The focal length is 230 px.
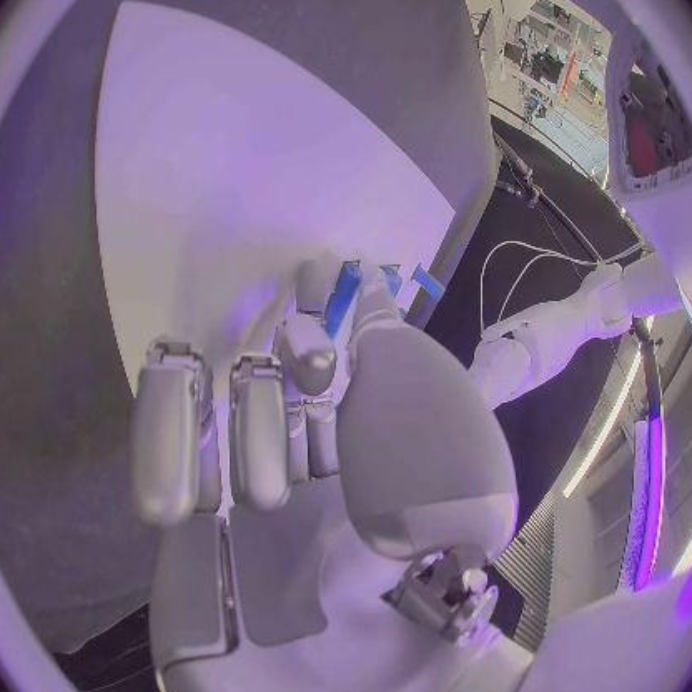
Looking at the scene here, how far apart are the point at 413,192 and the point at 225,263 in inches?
6.36

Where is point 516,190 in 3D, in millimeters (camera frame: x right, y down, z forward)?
(531, -385, 513)

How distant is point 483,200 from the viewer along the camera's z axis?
0.462m

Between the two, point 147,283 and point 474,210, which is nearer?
point 147,283

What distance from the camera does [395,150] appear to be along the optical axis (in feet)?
0.418

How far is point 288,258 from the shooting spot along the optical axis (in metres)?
0.110

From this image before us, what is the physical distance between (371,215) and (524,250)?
680mm

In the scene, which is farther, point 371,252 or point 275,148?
point 371,252

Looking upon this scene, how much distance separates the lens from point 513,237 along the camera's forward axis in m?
0.550

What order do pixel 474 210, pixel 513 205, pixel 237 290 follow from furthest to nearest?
1. pixel 513 205
2. pixel 474 210
3. pixel 237 290

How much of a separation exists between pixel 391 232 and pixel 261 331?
0.409 feet

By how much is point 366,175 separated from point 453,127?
139 millimetres

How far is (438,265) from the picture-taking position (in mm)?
384

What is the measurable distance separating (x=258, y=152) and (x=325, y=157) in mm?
36

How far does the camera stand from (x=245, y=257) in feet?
0.294

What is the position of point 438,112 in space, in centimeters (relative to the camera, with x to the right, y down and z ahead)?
(7.8, -15.6, 13.8)

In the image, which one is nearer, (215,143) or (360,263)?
(215,143)

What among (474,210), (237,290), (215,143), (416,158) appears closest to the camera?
(215,143)

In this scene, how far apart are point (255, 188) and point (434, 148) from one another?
17.4 cm

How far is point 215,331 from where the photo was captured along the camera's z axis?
0.097m

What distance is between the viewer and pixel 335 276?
0.150 meters

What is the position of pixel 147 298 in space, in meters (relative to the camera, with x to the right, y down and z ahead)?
(-0.073, -0.014, 0.062)

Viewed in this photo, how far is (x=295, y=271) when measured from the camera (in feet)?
0.390
